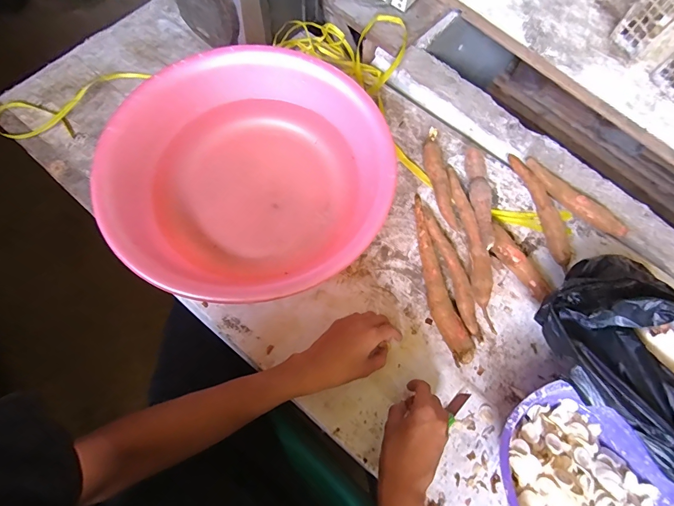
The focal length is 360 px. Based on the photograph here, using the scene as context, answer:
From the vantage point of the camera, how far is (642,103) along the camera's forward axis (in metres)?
0.668

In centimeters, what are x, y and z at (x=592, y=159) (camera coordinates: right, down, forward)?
(94.8, -34.5, 134.5)

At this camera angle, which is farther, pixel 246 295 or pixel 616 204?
pixel 616 204

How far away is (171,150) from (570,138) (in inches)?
54.42

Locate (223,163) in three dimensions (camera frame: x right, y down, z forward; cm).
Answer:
(-18.9, -14.9, 60.7)

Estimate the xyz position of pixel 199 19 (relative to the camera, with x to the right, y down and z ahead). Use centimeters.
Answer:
(-26.0, -44.2, 68.5)

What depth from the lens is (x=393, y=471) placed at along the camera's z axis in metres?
0.398

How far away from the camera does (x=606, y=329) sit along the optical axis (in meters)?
0.497

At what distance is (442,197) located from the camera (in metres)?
0.622

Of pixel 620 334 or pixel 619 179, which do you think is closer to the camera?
pixel 620 334

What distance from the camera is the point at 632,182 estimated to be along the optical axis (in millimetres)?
1315

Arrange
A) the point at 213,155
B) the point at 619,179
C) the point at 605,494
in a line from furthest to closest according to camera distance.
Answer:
the point at 619,179 > the point at 213,155 > the point at 605,494

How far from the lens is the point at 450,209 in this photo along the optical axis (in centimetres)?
60.9

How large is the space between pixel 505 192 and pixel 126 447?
660 mm

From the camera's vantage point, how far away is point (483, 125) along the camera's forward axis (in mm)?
688

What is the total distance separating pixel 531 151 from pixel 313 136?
0.404 meters

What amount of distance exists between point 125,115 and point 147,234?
187mm

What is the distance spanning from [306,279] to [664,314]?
0.461 meters

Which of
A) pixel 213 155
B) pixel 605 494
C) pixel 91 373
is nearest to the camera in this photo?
pixel 605 494

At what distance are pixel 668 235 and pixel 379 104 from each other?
1.836 ft

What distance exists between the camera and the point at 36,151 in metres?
0.650

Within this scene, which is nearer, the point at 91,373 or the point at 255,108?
the point at 255,108

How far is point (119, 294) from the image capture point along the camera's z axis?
1.217 m
